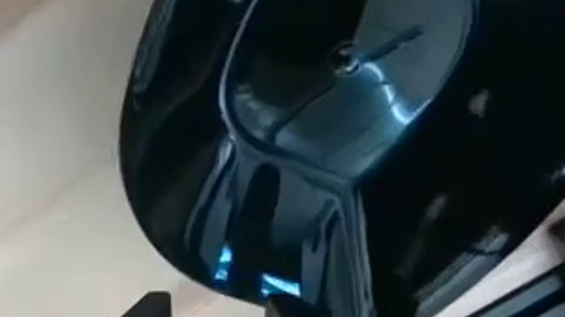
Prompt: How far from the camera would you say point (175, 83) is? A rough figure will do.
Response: 10 cm

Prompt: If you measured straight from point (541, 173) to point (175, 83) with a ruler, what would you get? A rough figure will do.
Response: 7 cm

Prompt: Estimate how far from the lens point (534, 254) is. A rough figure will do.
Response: 17 cm

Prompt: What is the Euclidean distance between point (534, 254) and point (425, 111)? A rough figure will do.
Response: 7 cm

